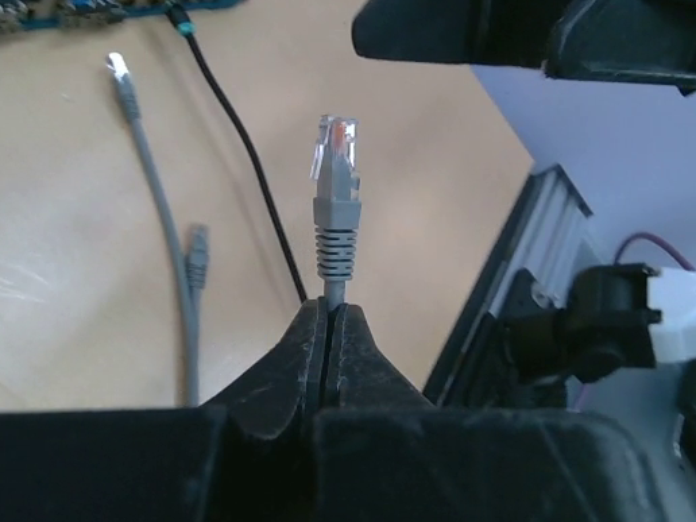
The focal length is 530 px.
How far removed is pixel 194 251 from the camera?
1.119ft

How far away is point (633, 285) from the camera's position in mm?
432

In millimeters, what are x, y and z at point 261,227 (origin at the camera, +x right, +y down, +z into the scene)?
(-64, -25, 390)

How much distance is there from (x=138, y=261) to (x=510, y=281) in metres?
0.394

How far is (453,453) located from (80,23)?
382 millimetres

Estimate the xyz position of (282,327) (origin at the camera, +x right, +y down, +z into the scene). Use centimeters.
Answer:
(-4.6, 4.7, 37.7)

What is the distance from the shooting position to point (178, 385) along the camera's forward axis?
31.8cm

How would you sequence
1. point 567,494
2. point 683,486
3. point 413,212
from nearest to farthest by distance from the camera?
1. point 567,494
2. point 413,212
3. point 683,486

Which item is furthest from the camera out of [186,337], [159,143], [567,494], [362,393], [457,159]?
[457,159]

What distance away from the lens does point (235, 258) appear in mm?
369

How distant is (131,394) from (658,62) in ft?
0.962

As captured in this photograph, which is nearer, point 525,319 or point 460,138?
point 525,319

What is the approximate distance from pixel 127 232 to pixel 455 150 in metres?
0.381

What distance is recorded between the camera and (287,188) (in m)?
0.417

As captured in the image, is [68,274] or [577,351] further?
[577,351]

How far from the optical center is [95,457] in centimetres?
3.2

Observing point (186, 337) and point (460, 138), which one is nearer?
point (186, 337)

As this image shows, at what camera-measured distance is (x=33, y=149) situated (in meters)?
0.304

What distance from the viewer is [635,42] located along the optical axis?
0.485 feet

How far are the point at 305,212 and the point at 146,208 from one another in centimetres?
12.6

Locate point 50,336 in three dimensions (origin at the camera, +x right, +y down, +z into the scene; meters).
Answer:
(-0.159, 0.040, 0.282)

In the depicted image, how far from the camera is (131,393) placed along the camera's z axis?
0.985 ft

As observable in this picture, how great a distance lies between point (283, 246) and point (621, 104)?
49.3 centimetres
